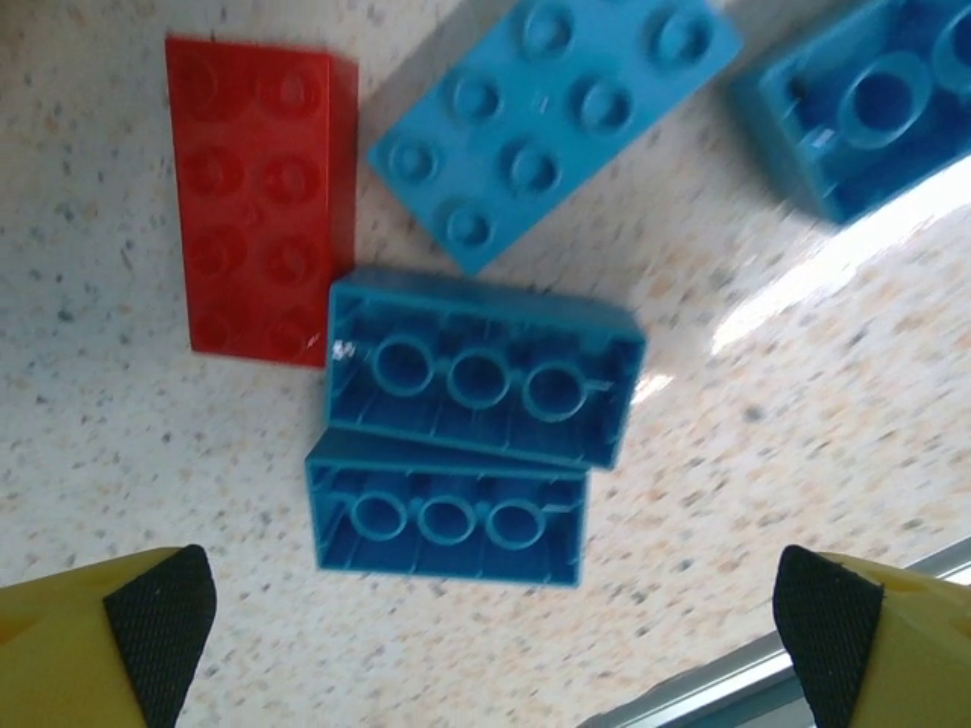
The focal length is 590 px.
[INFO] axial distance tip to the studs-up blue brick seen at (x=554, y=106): 0.048 m
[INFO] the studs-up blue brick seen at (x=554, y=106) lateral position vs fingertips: 0.010 m right
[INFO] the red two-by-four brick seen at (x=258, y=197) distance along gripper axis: 0.050 m
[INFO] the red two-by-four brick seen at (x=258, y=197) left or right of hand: Left
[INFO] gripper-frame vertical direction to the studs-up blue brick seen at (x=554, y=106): Up
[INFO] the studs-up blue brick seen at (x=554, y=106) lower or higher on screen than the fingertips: Higher
